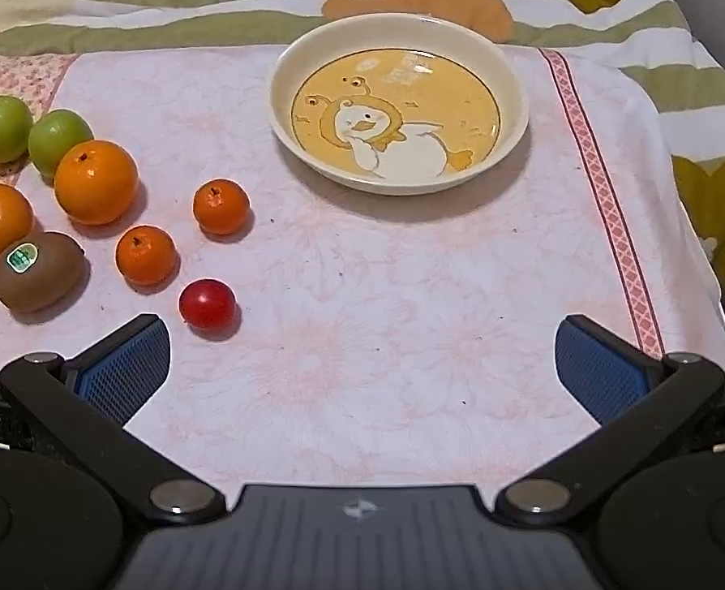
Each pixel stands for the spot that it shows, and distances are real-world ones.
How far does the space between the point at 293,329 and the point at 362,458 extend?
0.296 ft

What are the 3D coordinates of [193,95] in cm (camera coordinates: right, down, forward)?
(-14.2, -16.3, 47.1)

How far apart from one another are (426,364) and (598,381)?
0.24 metres

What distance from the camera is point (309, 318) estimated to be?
0.37 m

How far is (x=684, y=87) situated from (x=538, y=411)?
0.59 meters

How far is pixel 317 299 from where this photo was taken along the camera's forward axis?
377mm

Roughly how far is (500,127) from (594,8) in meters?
0.57

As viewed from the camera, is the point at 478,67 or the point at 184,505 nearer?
the point at 184,505

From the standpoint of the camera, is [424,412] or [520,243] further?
[520,243]

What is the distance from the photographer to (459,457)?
32.4 centimetres

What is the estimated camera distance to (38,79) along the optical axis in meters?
0.49

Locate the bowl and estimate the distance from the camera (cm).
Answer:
(400, 105), 45.8 cm

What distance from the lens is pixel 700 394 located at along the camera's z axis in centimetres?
7.8

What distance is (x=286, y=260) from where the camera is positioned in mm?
391

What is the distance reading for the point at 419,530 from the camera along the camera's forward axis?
2.25 inches

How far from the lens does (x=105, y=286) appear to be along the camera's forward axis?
377 mm

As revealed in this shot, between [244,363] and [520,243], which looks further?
[520,243]

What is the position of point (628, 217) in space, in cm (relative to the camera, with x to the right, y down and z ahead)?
(19.4, -5.1, 40.9)
